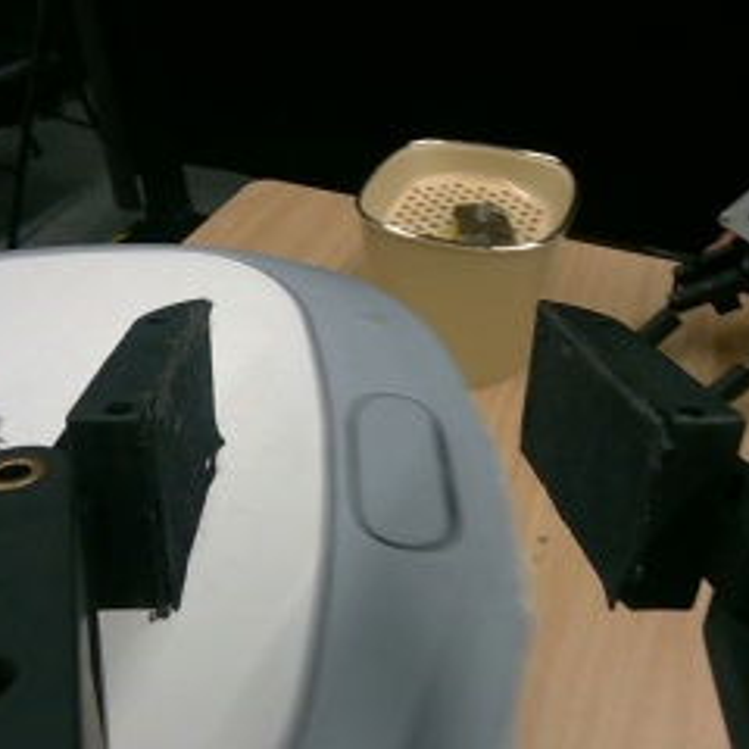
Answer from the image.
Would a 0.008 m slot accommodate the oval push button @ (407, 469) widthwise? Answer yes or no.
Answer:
No.
